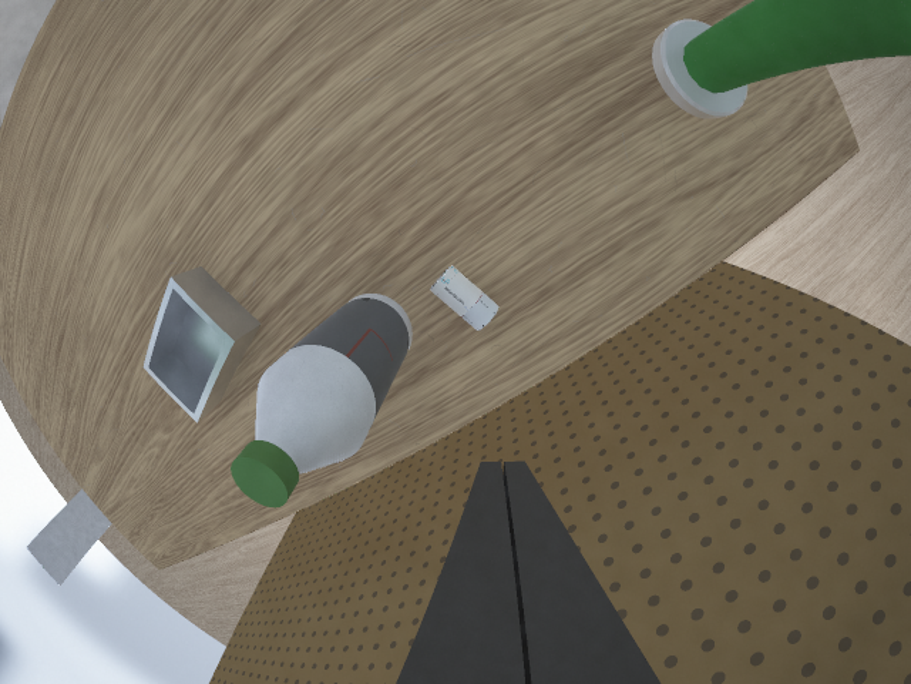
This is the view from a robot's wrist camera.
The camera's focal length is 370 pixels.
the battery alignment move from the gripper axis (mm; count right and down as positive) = (-15, -15)
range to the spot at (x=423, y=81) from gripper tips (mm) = 277
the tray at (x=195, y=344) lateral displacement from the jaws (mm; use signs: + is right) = -311
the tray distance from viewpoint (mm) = 339
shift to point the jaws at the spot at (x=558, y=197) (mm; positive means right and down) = (57, -94)
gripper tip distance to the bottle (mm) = 100
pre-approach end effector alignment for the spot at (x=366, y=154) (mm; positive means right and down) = (-94, -129)
